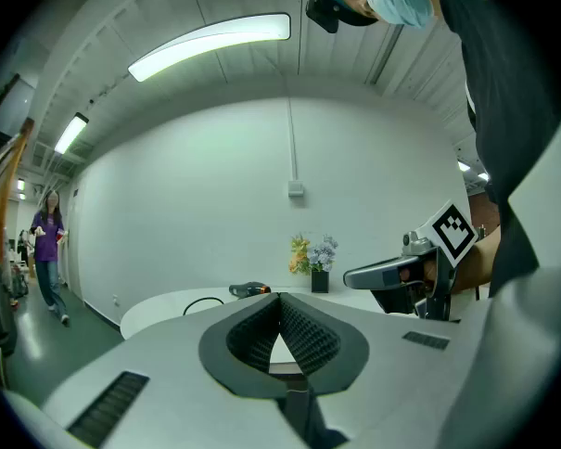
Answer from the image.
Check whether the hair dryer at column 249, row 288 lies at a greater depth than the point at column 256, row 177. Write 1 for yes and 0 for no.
0
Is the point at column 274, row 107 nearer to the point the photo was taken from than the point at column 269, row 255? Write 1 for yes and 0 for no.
0
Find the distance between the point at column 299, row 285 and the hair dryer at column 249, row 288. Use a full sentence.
In the real scene, the point at column 299, row 285 and the hair dryer at column 249, row 288 are separated by 35.4 cm, point to point.
